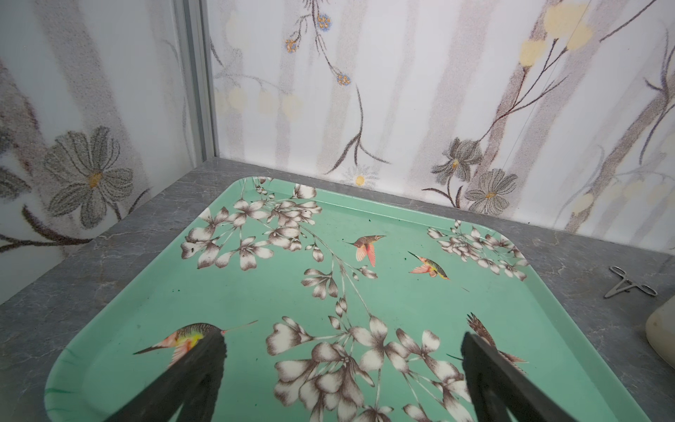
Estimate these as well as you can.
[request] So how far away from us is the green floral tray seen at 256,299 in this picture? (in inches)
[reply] about 8.9 in
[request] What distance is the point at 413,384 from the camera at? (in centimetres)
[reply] about 19.4 cm
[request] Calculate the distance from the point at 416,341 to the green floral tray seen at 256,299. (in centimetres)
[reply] about 15.7 cm
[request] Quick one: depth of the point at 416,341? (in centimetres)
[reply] about 22.4 cm
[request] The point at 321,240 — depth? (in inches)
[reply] about 12.2 in
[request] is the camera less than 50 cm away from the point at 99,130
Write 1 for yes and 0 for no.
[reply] 1
